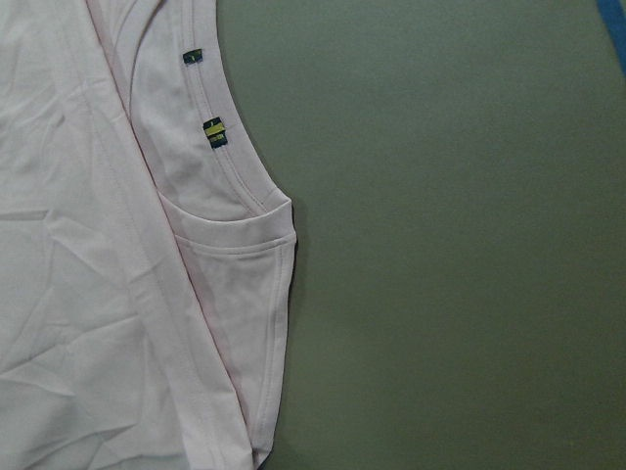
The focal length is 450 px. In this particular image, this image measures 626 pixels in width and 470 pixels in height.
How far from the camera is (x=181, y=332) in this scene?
28.8cm

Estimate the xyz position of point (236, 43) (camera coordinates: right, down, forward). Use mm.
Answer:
(-48, -116, 276)

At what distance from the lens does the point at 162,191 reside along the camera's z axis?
0.962 feet

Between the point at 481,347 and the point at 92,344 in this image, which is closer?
the point at 481,347

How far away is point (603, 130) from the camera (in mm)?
226

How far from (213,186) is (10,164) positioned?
0.159 meters

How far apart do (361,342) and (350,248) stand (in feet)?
0.179

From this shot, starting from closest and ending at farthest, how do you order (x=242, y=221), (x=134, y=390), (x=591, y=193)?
(x=591, y=193) → (x=242, y=221) → (x=134, y=390)

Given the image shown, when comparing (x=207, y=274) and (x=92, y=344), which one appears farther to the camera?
(x=92, y=344)

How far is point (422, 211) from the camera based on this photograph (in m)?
0.250

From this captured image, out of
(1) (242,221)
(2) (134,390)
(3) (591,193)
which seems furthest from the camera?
(2) (134,390)

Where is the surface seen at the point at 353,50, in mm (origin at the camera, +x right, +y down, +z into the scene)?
(22, -104, 257)

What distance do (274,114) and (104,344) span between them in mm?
190

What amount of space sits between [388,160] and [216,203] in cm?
10.9

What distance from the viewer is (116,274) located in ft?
0.986

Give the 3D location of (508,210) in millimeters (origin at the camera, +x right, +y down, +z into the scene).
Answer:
(102, -12, 238)

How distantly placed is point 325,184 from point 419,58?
3.39 inches

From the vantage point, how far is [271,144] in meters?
0.272

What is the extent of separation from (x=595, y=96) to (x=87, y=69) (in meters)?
0.304

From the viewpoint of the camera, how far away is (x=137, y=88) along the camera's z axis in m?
0.294

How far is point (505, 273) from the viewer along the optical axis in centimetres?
24.0

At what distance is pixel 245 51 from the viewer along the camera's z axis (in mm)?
274

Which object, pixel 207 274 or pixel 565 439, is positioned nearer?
pixel 565 439
